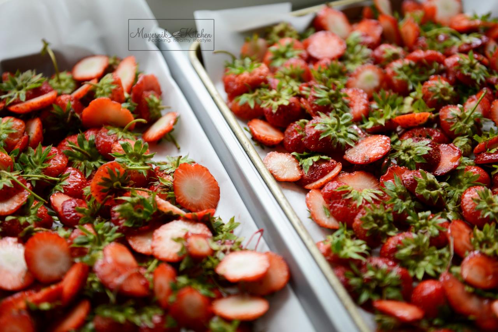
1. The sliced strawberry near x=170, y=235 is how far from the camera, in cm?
29.3 cm
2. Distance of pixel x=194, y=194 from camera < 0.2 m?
nope
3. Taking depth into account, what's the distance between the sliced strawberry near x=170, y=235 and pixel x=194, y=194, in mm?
34 mm
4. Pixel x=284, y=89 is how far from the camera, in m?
0.375 m
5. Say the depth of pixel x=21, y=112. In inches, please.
13.9 in
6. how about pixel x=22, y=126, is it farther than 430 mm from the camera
nope
